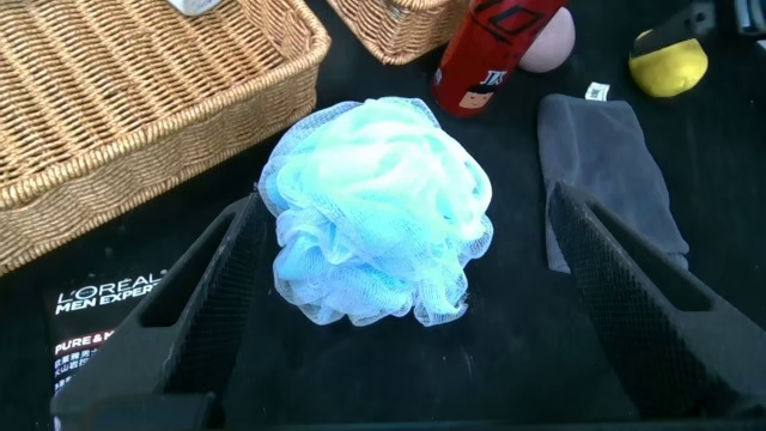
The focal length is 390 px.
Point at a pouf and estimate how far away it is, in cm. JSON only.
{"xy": [383, 205], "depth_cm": 19.5}
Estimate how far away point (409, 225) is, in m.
0.194
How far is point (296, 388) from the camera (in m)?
0.240
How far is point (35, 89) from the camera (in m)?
0.266
